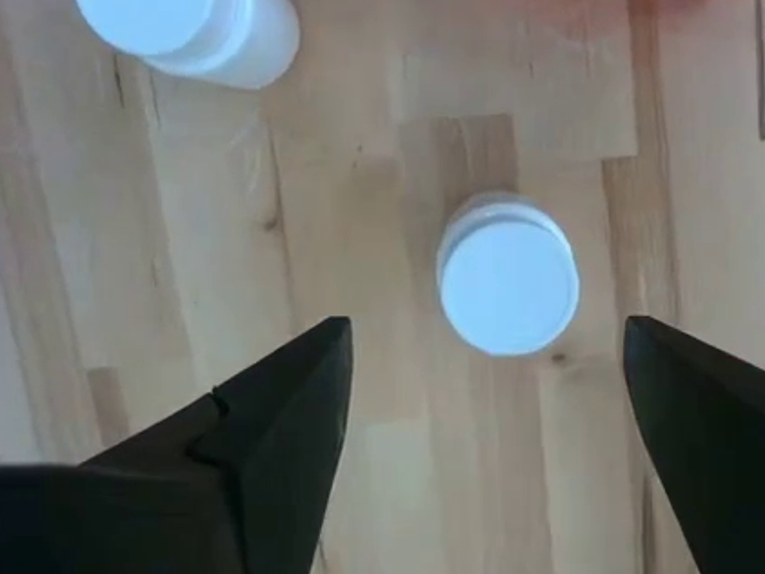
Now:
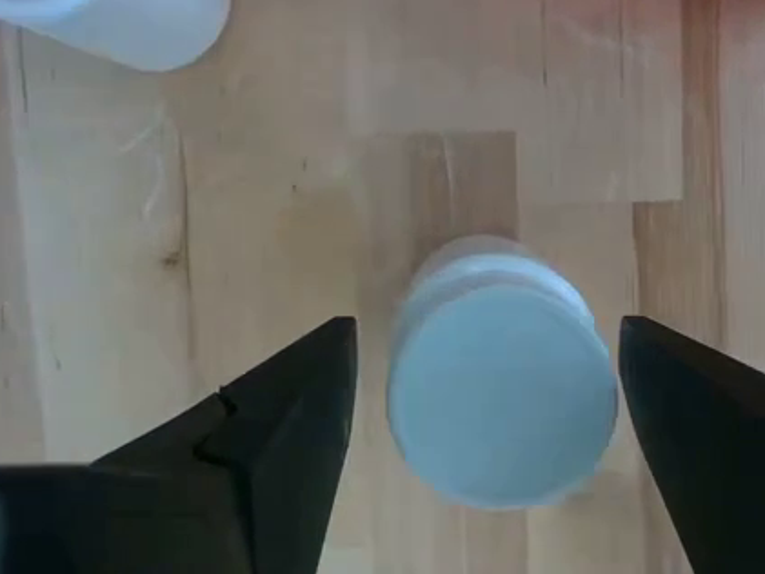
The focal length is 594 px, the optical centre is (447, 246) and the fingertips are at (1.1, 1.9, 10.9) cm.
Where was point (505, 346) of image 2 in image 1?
[514, 258]
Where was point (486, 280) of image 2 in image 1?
[496, 220]
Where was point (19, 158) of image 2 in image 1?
[156, 159]
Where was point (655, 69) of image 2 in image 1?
[611, 61]
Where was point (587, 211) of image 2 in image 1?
[568, 168]
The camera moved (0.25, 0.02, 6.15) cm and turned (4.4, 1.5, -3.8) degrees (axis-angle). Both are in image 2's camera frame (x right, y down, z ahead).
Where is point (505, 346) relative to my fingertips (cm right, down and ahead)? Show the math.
In image 1: (514, 258)
Lens distortion: small
Corrected for the turn = (514, 258) rotated by (-4.4, -1.5, 3.8) degrees = (496, 308)
Shift in y = 308 - 346 = -38 px
Pixels from centre = 308 - 246 = 62 px
Depth = (focal length * move down - pixels from centre * move ahead) / shift = (594 * 0.02 - 62 * 6.15) / (-38) = (11.88 - 381.3) / (-38) = -369.42 / (-38) = 9.7 cm
Right of the camera = (x - centre x) * depth / focal length = (505 - 447) * 9.7 / 594 = 0.9 cm
Down from the camera = (y - centre y) * depth / focal length = (346 - 246) * 9.7 / 594 = 1.6 cm
From the fingertips = (right, down, depth) - fingertips = (0.9, 1.6, 9.7) - (1.1, 1.9, 10.9) = (-0.2, -0.3, -1.2) cm
Is that point where the fingertips would close? yes
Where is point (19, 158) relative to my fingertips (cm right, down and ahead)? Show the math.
In image 1: (156, 159)
Lens distortion: small
Corrected for the turn = (156, 159) rotated by (-4.4, -1.5, 3.8) degrees = (144, 185)
Shift in x = 144 - 19 = 125 px
Pixels from centre = 144 - 447 = -303 px
Depth = (focal length * move right - pixels from centre * move ahead) / shift = (594 * 0.25 - (-303) * 6.15) / 125 = (148.5 - (-1863.45)) / 125 = 2011.95 / 125 = 16.1 cm
Right of the camera ≈ -11.8 cm
Down from the camera ≈ -2.4 cm
From the fingertips = (right, down, depth) - fingertips = (-11.8, -2.4, 16.1) - (1.1, 1.9, 10.9) = (-12.9, -4.3, 5.2) cm
Is that point where the fingertips would close? no
